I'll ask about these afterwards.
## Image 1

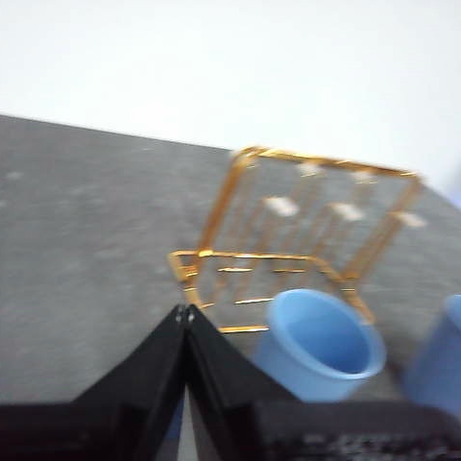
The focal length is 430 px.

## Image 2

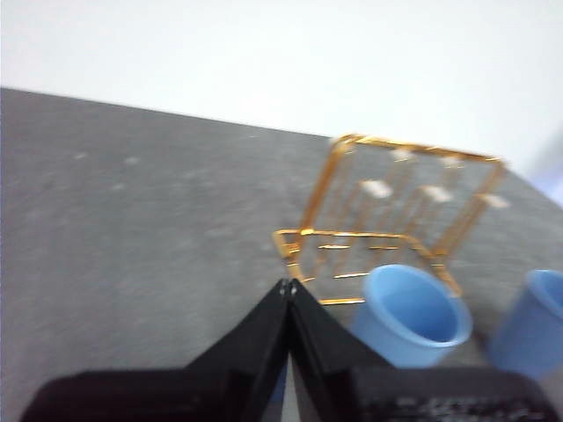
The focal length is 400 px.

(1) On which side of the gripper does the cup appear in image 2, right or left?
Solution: Right.
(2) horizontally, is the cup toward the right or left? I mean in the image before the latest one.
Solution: Right.
